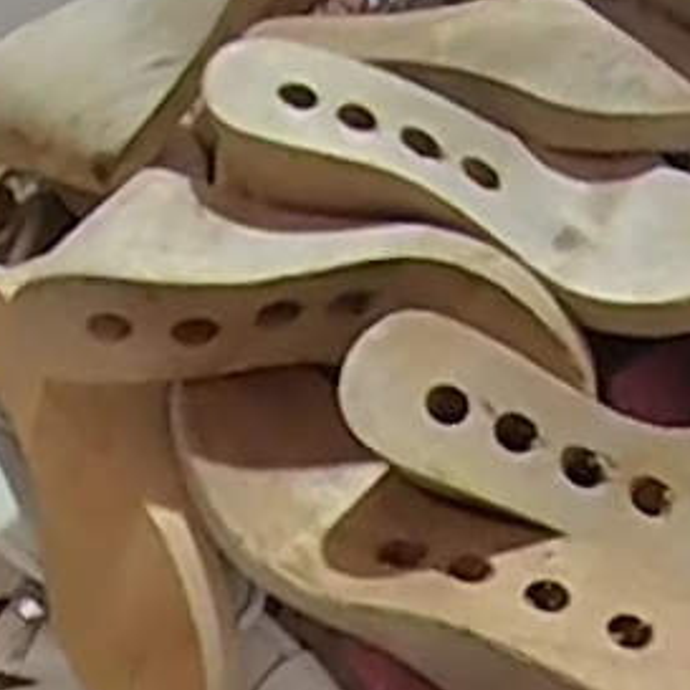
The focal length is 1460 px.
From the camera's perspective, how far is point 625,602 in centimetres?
51.3

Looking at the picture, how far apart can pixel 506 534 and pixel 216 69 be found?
21.0 centimetres

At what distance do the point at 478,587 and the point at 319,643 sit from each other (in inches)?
3.81

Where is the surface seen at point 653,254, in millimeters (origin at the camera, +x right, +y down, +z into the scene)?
(123, -36, 576)

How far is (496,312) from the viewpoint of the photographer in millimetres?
558

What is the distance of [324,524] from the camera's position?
0.57 metres

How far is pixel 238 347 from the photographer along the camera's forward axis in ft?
1.87

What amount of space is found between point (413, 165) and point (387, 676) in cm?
20.2

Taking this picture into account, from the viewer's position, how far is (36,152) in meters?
0.64

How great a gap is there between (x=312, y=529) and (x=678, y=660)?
0.15 meters

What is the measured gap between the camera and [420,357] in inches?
21.21

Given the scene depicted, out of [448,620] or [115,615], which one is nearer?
[448,620]

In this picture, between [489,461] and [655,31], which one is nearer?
[489,461]

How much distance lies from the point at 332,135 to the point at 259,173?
0.03 m

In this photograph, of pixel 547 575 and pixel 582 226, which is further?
pixel 582 226

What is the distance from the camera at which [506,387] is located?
1.768 ft

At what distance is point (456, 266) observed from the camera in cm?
55.4

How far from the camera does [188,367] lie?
57.0cm

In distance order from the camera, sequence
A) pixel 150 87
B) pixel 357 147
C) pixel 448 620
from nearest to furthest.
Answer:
pixel 448 620, pixel 357 147, pixel 150 87

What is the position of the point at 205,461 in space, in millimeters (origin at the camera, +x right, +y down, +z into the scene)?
(-52, 44, 559)

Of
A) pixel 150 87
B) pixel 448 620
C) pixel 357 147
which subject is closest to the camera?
pixel 448 620

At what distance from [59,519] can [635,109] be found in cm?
28.8

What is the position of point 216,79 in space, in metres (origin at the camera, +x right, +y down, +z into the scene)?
(-0.050, -0.102, 0.565)
